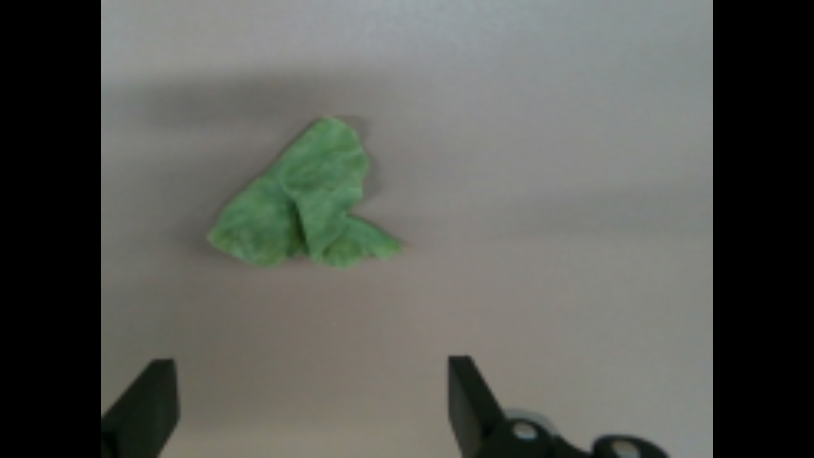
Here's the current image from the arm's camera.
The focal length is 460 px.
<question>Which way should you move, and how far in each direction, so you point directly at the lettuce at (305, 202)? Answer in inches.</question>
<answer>It needs 0.5 inches left and 1.6 inches up.</answer>
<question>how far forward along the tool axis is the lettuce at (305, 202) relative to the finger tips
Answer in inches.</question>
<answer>Still 5.7 inches.</answer>
